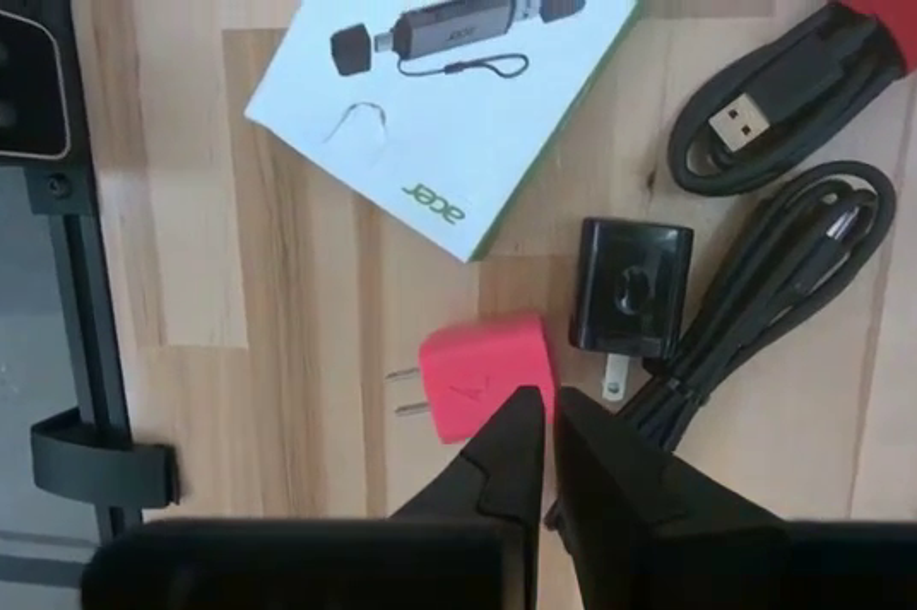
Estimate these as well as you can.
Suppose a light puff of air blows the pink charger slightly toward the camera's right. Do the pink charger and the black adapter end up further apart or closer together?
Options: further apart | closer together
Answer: closer together
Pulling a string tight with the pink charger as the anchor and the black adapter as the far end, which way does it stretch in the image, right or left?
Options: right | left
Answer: right
